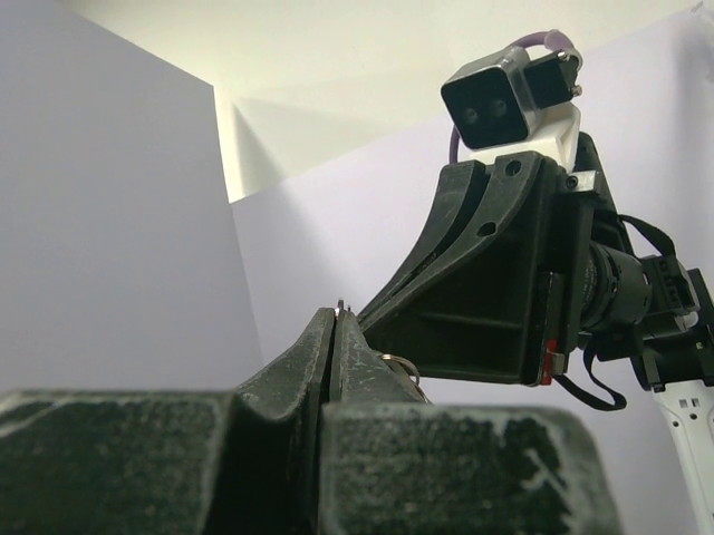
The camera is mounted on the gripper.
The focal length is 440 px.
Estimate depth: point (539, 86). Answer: roughly 21.4cm
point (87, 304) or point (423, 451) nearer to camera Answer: point (423, 451)
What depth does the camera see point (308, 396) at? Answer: roughly 7.8cm
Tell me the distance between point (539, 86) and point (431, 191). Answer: roughly 64.5cm
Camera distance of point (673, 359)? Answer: roughly 46.1cm
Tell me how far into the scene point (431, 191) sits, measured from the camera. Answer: roughly 85.4cm
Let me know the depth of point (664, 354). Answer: roughly 46.5cm
